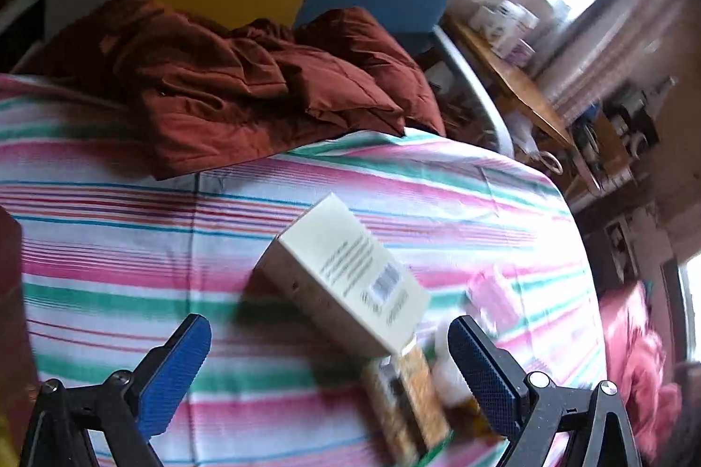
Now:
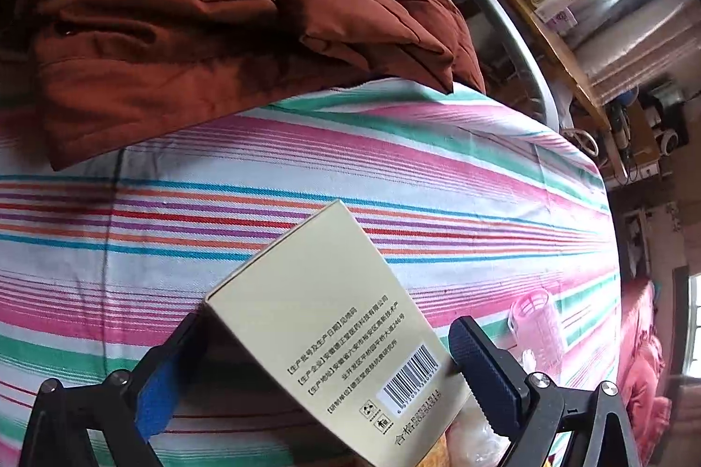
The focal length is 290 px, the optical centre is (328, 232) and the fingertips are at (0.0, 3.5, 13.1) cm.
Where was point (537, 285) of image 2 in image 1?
[492, 269]
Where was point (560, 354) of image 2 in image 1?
[526, 327]
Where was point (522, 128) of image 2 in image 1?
[467, 155]
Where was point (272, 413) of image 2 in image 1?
[301, 343]
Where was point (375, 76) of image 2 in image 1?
[351, 130]
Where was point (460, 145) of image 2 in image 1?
[414, 172]
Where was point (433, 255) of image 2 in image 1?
[398, 243]
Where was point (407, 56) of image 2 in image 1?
[372, 115]
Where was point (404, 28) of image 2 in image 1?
[368, 98]
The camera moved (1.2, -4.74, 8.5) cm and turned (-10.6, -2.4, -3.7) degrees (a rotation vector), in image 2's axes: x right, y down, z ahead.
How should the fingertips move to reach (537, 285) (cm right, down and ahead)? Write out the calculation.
Match in image 1: (492, 269)
Lens distortion: too large to triangulate
Estimated depth ≈ 21.2 cm
Right of the camera ≈ 19.3 cm
Down from the camera ≈ 4.9 cm
From the fingertips = (right, down, depth) - fingertips = (19.3, 4.9, 21.2) - (0.0, 3.5, 13.1) = (19.3, 1.4, 8.1) cm
Is that point where the fingertips would close? no
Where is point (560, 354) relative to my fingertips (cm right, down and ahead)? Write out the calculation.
Match in image 1: (526, 327)
Lens distortion: too large to triangulate
Estimated depth ≈ 16.7 cm
Right of the camera ≈ 19.4 cm
Down from the camera ≈ 10.2 cm
From the fingertips = (right, down, depth) - fingertips = (19.4, 10.2, 16.7) - (0.0, 3.5, 13.1) = (19.4, 6.7, 3.6) cm
Is that point where the fingertips would close? no
